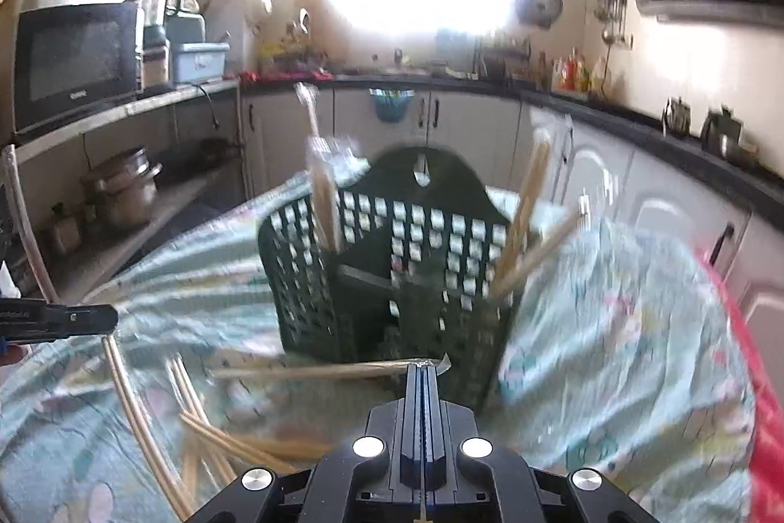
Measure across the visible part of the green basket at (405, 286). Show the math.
Actual span ≈ 15.5 cm
Opposite edges: (359, 361), (426, 148)
Span in pixels = sqrt((426 - 359)^2 + (361 - 148)^2) = 223 px
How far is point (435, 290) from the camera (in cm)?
18.4
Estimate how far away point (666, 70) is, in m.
1.032
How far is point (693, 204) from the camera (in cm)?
53.9
